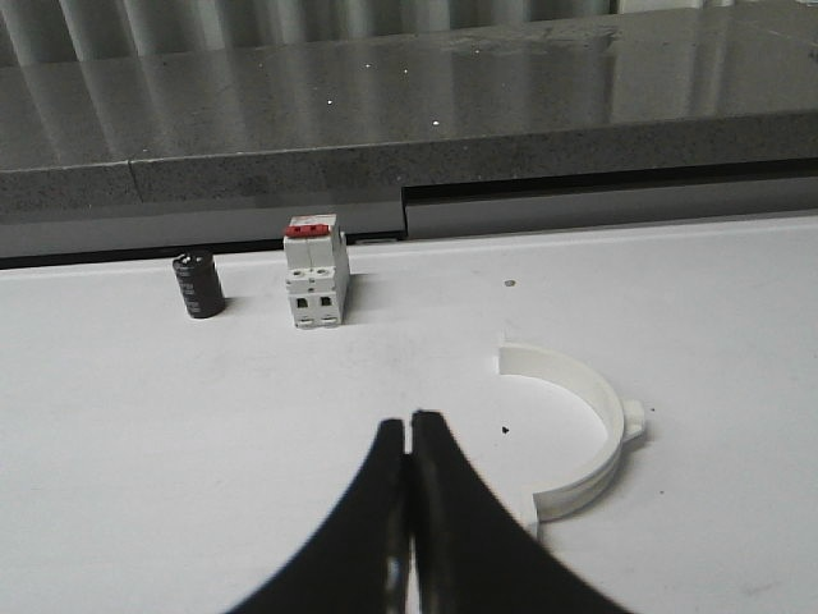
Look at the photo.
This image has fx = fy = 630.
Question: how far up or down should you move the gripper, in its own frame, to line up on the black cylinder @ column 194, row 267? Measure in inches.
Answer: down by 3.1in

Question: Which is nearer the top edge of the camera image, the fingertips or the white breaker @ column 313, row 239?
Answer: the white breaker @ column 313, row 239

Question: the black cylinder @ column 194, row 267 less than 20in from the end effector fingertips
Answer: yes

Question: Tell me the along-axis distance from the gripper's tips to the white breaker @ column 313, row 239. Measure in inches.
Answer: approx. 13.3in

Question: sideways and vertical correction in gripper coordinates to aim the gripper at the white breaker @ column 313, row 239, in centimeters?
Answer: left by 7.1cm; down by 5.2cm

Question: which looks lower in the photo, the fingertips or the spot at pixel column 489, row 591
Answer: the spot at pixel column 489, row 591

